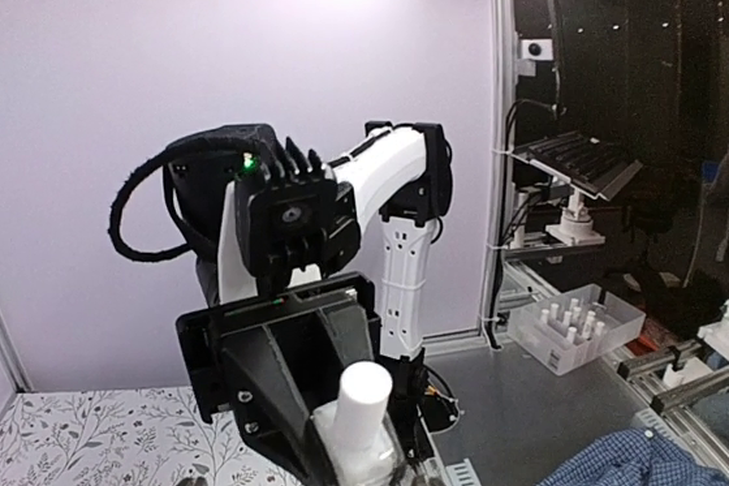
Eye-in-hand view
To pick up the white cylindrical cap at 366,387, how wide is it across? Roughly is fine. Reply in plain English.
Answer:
The width across the white cylindrical cap at 366,387 works out to 15 mm.
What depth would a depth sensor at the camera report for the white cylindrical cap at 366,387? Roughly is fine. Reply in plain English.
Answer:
By my estimate, the white cylindrical cap at 366,387 is 129 mm from the camera.
